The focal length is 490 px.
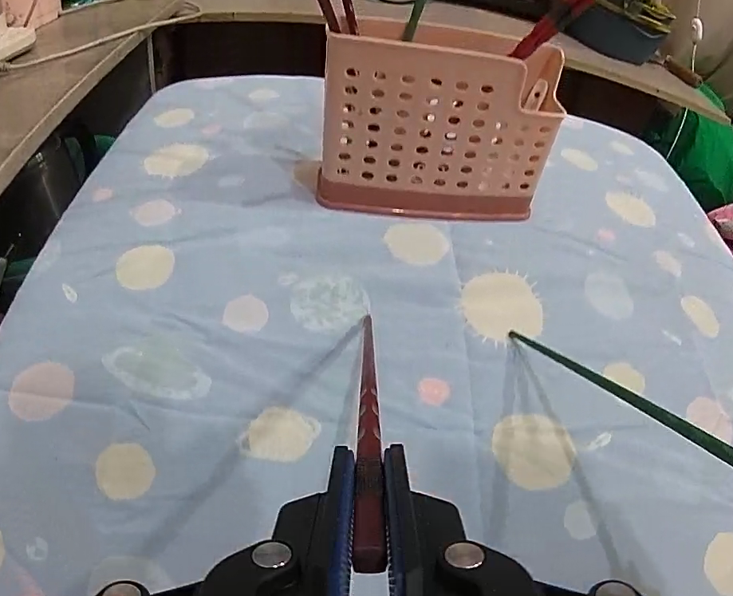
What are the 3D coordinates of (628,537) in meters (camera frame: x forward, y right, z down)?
(0.233, 0.154, 0.137)

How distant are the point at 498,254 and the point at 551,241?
58 mm

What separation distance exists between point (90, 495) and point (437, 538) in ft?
0.73

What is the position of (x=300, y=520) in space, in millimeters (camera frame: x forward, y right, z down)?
(86, -13, 42)

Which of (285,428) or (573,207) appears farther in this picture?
(573,207)

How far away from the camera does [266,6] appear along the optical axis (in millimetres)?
688

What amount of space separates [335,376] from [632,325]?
0.23 metres

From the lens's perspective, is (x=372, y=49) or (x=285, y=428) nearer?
(x=285, y=428)

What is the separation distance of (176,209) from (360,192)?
15.1 centimetres

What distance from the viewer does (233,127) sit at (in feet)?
1.56

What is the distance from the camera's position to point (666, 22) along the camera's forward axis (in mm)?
740

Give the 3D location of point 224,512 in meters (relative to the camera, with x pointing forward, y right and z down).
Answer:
(0.226, -0.073, 0.109)

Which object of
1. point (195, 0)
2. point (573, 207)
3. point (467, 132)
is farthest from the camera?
point (195, 0)

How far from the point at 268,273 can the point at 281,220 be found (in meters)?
0.06

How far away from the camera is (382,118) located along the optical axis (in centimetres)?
33.8

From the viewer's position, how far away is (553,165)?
0.49 meters

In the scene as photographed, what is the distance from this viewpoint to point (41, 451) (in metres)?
0.23

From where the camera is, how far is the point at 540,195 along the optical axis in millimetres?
447

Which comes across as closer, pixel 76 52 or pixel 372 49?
pixel 372 49

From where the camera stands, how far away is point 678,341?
33.8cm

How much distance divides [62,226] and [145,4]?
18.76 inches

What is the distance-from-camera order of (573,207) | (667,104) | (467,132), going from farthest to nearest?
(667,104) → (573,207) → (467,132)

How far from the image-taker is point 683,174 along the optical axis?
971mm
